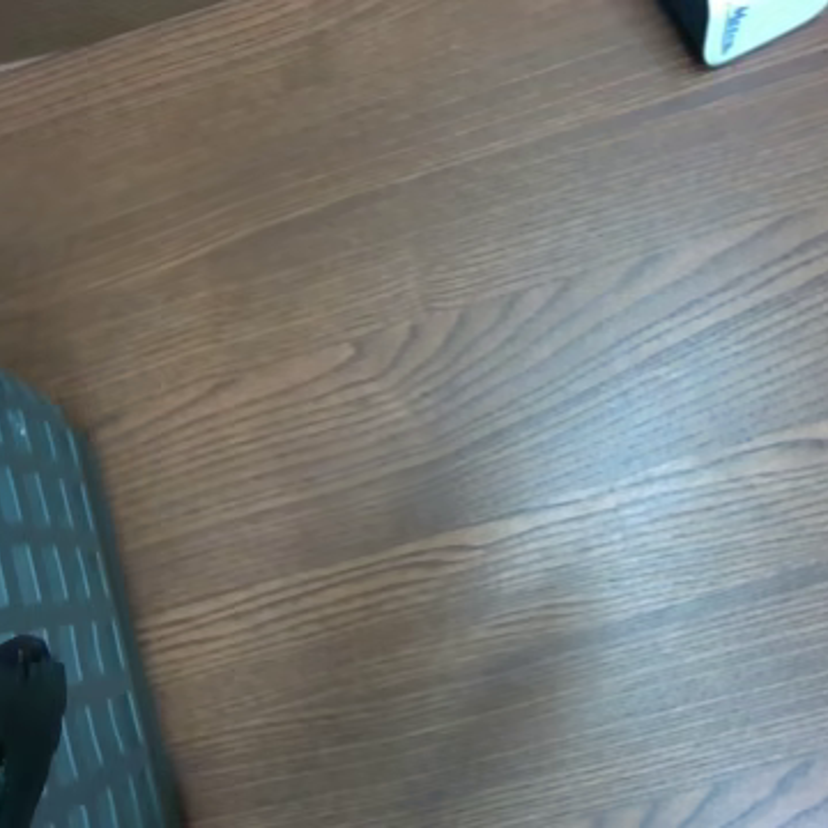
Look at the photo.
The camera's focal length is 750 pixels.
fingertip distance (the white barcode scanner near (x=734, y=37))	44 centimeters
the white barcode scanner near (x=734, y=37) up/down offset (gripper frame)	up: 8 centimeters
